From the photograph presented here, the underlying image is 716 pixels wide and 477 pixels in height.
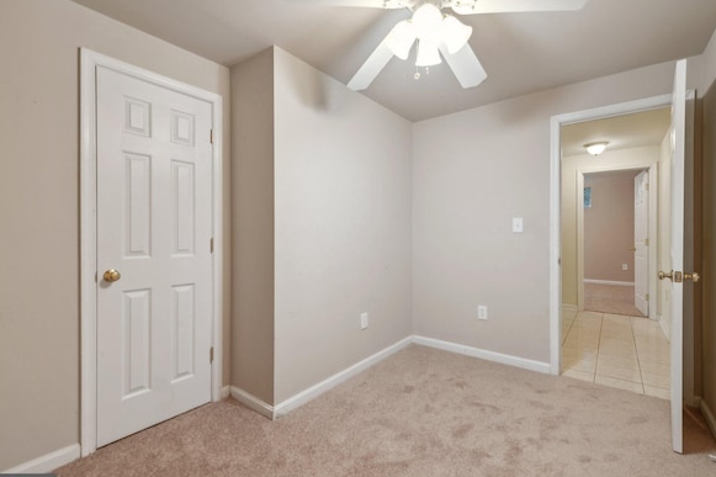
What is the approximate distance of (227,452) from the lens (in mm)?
1701

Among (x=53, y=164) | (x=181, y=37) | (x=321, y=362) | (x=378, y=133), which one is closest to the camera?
(x=53, y=164)

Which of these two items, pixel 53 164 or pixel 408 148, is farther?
pixel 408 148

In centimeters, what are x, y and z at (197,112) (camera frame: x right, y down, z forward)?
(-102, -80, 213)

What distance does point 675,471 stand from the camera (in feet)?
4.92

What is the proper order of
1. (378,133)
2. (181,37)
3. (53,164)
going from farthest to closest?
(378,133) → (181,37) → (53,164)

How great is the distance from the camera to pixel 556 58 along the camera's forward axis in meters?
2.09

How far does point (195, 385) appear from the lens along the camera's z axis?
2132mm

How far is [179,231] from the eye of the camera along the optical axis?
205 centimetres

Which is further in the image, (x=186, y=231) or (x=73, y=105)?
(x=186, y=231)

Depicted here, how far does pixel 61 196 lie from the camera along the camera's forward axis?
1640 mm

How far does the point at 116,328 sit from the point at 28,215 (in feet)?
2.23

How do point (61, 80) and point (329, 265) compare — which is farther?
point (329, 265)

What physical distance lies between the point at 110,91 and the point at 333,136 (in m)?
1.30

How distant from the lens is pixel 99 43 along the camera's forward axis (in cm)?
175

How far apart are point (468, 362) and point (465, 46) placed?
2.40m

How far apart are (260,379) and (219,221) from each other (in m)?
1.06

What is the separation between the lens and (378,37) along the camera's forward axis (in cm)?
190

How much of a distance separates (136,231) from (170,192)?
11.4 inches

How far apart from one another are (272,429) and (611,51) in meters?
3.05

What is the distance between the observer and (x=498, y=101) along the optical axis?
281 centimetres

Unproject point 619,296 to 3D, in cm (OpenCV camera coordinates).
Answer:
(461, 102, 570)

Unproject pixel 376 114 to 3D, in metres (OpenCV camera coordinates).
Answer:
(0.16, -1.08, 2.85)
